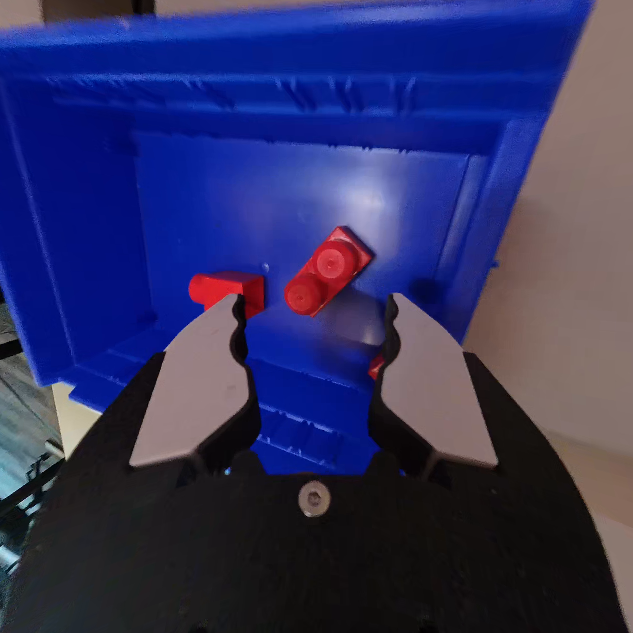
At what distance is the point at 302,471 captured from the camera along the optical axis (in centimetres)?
16.8

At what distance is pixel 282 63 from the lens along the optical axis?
0.100 m

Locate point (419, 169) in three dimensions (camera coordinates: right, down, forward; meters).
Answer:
(0.064, -0.091, 0.166)

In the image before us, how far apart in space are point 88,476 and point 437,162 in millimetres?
205

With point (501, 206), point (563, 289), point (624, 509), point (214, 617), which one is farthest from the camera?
point (624, 509)

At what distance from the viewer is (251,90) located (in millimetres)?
124

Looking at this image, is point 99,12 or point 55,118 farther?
point 99,12

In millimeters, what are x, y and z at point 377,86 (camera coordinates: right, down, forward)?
(24, -90, 104)

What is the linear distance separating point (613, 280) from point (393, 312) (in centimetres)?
14.4

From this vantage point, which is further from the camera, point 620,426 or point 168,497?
point 620,426

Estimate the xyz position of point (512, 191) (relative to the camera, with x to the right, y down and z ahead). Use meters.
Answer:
(0.087, -0.055, 0.117)

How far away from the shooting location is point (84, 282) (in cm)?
22.0

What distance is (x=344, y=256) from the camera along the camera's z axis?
16.0cm

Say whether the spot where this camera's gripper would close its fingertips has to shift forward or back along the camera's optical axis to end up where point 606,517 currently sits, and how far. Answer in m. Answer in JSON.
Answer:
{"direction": "forward", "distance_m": 0.057}

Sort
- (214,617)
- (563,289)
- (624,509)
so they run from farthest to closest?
(624,509), (563,289), (214,617)

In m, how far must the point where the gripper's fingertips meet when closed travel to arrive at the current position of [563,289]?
0.153

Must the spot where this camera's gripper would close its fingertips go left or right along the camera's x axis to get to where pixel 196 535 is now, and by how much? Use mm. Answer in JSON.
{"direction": "left", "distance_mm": 20}

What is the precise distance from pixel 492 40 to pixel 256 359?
24.4cm

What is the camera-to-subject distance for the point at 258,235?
0.709ft

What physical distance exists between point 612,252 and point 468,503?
7.35 inches

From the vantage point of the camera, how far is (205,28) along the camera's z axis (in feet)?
0.294

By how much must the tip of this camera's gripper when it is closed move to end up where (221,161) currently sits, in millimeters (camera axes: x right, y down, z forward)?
(-74, -109, 63)

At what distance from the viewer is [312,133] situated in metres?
0.160

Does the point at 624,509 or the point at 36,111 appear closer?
the point at 36,111

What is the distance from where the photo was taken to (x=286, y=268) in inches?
8.56

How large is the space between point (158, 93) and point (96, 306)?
179 millimetres
